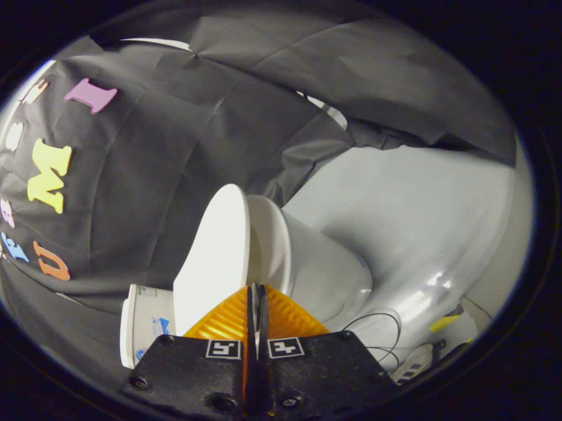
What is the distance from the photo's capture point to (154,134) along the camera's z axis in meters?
0.67

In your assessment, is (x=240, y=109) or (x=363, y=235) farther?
(x=240, y=109)

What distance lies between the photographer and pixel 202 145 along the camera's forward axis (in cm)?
83.5

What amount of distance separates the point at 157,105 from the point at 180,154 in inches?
12.75

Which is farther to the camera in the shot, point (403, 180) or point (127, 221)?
point (127, 221)

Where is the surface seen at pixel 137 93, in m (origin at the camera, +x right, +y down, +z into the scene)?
(-0.632, -0.644, 0.496)

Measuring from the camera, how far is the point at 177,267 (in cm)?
104.8

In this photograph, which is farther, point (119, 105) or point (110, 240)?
point (110, 240)

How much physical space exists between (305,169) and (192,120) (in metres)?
0.67

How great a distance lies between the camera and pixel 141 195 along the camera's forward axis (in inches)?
29.83

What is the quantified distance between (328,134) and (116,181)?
112.0cm

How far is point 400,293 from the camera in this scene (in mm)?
416

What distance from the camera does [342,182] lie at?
0.85 metres

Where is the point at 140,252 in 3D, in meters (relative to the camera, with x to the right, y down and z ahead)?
(-0.817, 0.290, 0.860)

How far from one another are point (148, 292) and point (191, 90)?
985 mm

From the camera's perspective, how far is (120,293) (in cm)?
83.2

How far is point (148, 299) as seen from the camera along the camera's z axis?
0.43m
